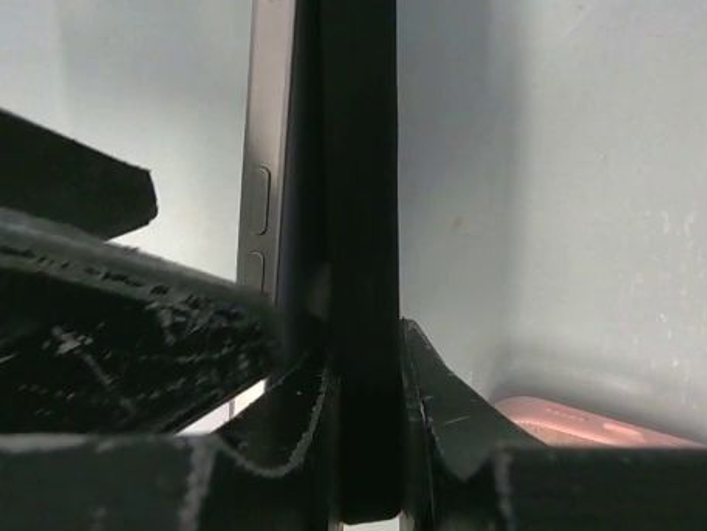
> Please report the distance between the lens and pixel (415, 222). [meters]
0.175 meters
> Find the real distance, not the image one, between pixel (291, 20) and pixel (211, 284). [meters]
0.044 meters
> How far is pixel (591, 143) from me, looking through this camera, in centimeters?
15.6 centimeters
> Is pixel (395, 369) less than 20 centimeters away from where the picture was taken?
Yes
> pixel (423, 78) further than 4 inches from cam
Yes
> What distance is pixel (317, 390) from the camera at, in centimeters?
9.8 centimeters
